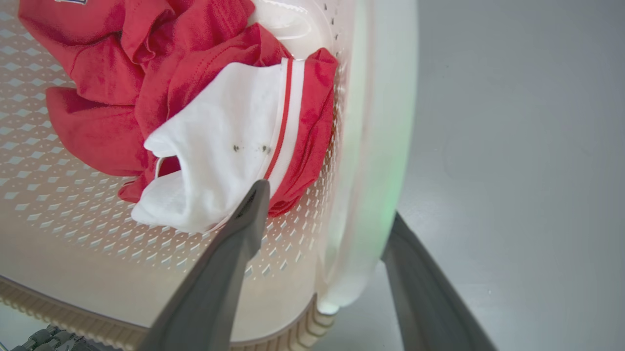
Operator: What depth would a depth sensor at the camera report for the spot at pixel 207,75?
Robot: 7.4 in
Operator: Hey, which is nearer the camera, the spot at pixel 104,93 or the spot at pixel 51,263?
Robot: the spot at pixel 51,263
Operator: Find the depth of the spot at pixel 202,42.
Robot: 7.6 in
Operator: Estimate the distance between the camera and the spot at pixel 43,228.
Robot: 7.1 in
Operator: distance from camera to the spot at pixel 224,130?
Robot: 6.8 in
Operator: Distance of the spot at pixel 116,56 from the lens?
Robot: 7.7 in
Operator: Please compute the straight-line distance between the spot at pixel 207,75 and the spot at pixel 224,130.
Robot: 2.1 in
